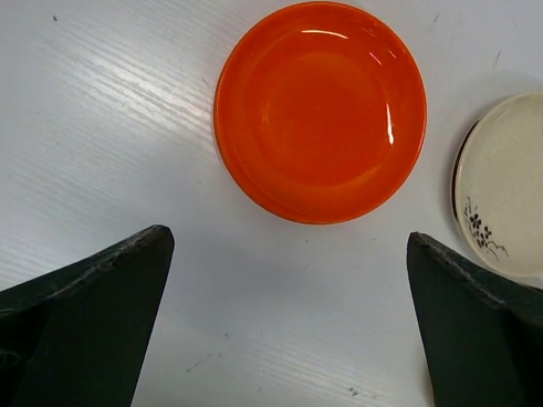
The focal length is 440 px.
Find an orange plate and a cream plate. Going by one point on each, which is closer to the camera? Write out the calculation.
Orange plate: at (321, 110), depth ≈ 31.1 cm
Cream plate: at (531, 181), depth ≈ 36.7 cm
Comparison: 31.1 < 36.7
Answer: orange plate
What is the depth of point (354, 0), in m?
0.317
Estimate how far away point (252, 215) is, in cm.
31.4
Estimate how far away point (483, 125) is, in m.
0.341
